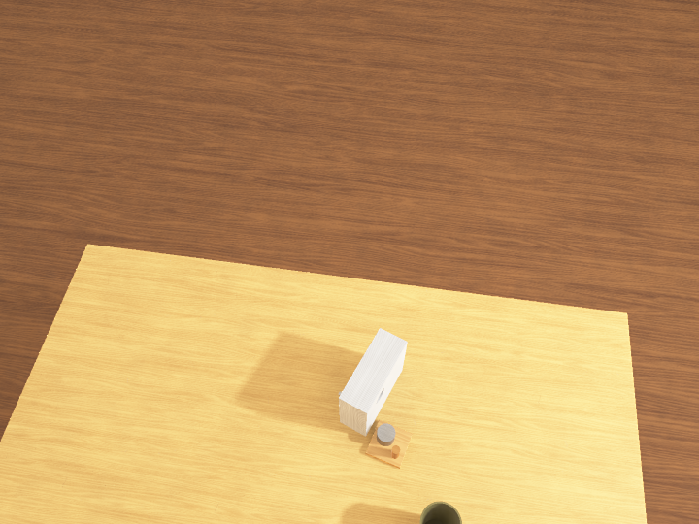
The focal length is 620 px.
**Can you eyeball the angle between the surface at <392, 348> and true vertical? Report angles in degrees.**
90

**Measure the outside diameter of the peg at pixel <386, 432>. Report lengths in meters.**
0.033

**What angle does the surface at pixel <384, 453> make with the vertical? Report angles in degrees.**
89

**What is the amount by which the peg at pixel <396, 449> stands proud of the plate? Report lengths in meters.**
0.034

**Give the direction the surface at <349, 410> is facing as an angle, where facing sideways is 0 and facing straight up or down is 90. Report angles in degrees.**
0

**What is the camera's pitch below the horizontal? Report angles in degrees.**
59

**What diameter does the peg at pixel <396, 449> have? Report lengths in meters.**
0.015

